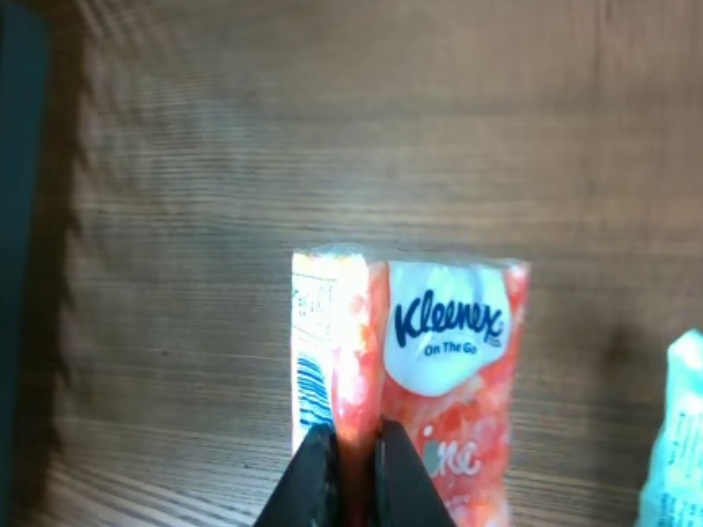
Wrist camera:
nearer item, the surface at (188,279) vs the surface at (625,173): The surface at (625,173).
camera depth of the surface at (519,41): 8.0 in.
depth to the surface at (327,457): 3.1 in.
